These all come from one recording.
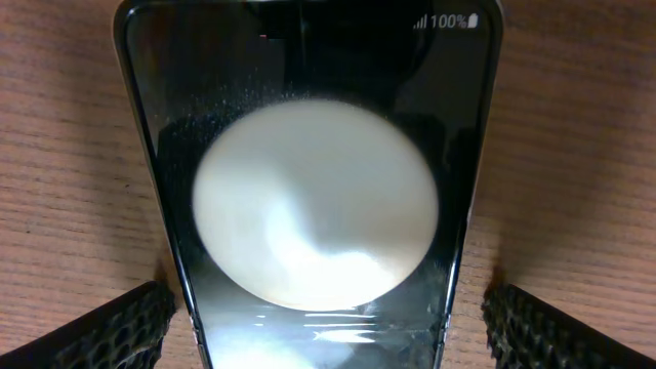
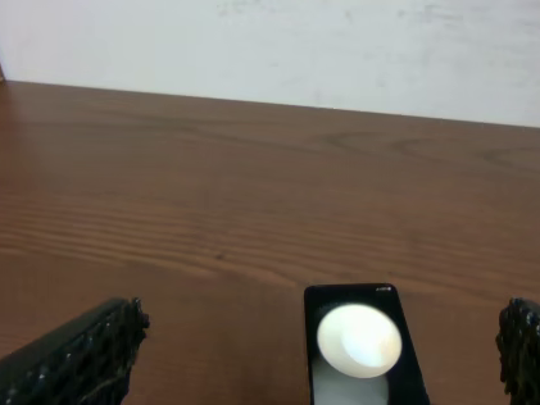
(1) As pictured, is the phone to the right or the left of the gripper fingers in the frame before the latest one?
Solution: left
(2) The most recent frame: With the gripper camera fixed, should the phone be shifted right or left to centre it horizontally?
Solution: left
